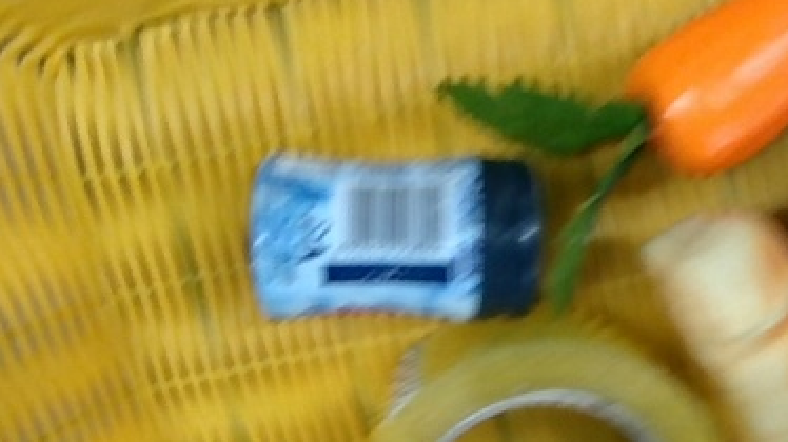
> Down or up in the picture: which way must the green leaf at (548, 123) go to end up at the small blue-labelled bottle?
down
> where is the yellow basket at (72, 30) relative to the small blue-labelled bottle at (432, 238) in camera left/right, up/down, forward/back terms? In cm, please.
left: 10.2 centimeters, then up: 6.0 centimeters, then forward: 1.2 centimeters
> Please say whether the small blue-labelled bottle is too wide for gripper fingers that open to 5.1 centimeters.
no
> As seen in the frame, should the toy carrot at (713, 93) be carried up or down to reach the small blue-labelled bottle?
down
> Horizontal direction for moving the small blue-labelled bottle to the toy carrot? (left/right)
right
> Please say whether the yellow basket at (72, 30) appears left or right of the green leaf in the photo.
left
